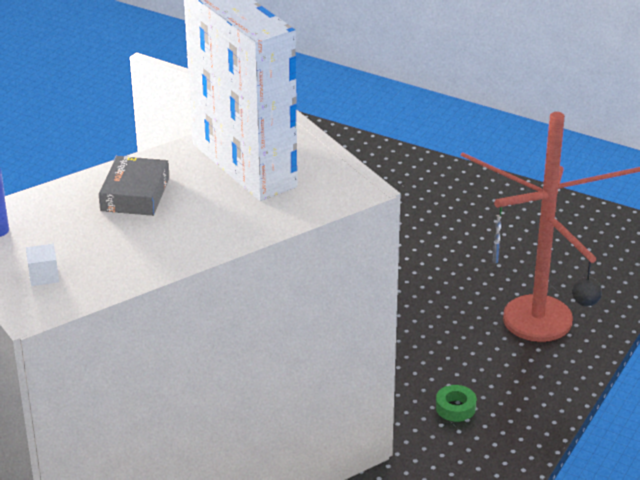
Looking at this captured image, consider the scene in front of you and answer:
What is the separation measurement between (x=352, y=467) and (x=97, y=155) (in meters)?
2.362

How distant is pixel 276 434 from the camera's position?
6.920ft

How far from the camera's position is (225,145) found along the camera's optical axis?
2.032 m

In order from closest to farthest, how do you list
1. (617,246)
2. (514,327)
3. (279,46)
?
(279,46), (514,327), (617,246)

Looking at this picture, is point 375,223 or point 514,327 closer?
point 375,223

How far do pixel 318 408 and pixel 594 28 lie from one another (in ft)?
8.024

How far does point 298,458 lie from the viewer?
2.159m

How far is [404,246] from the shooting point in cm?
268.3

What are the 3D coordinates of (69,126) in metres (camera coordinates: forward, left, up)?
(4.560, 0.706, 0.320)

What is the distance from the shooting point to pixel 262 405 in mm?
2065

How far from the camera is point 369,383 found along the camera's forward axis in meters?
2.164

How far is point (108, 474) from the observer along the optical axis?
197.1 centimetres

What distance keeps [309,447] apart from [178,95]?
1.748 ft

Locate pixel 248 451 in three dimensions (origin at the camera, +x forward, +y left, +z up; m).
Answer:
(2.095, 0.093, -0.274)

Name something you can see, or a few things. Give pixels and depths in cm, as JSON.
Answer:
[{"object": "cube", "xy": [42, 264], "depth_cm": 185.2}, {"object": "box", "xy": [134, 185], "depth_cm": 198.5}]

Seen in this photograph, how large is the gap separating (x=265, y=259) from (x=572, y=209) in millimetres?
972

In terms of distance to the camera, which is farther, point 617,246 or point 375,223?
point 617,246

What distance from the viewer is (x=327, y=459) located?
86.41 inches
